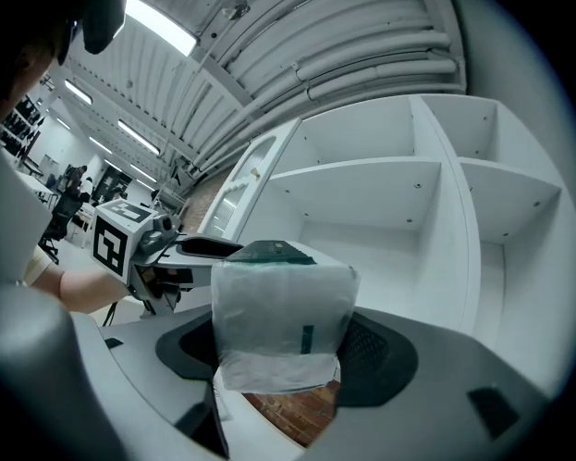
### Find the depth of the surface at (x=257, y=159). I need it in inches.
The camera is 20.3 in from the surface at (x=257, y=159).

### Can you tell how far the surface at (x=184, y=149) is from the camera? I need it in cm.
That's 229.9 cm.

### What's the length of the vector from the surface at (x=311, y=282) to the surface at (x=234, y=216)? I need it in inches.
Close to 13.3 in.

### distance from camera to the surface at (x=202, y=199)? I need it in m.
That's 1.997 m.

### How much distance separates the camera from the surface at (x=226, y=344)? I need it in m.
I'd estimate 0.071 m.

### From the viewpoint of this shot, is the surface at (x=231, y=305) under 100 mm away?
Yes

